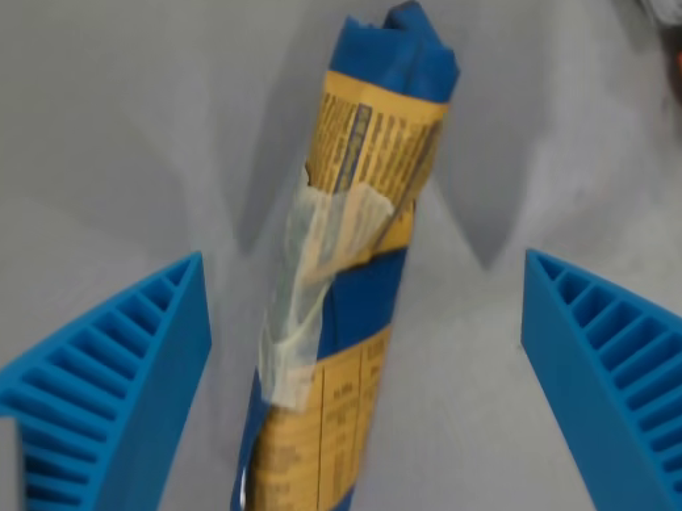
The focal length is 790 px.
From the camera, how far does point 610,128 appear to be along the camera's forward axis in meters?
0.205

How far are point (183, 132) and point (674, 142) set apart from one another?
127 mm

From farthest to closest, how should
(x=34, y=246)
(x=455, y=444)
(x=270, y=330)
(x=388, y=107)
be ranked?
(x=455, y=444) → (x=34, y=246) → (x=270, y=330) → (x=388, y=107)

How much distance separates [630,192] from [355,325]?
0.082 metres

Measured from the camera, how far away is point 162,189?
212 millimetres

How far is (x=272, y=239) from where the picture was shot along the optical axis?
21.6 cm

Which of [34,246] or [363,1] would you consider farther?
[34,246]

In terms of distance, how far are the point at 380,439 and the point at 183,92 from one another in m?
0.115

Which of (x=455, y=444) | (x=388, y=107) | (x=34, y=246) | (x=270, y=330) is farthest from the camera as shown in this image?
(x=455, y=444)

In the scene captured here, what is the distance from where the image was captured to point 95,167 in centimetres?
21.0

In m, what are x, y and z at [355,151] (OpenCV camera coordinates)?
(0.003, -0.023, 0.173)

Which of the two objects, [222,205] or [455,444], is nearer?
[222,205]

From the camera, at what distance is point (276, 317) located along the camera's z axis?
191 mm

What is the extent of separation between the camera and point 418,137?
17.2cm

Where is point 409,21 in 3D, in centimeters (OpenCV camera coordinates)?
(1.5, -5.2, 17.8)

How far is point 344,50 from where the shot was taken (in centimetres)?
17.5

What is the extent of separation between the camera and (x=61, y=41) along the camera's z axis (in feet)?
0.652

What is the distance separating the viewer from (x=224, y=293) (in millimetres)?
222

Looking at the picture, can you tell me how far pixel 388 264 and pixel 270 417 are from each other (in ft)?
0.158

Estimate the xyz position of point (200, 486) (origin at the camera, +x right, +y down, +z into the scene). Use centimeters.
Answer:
(-4.3, 7.1, 24.5)

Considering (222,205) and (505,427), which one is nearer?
(222,205)

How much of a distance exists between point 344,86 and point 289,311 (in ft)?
0.176

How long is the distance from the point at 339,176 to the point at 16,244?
98 mm
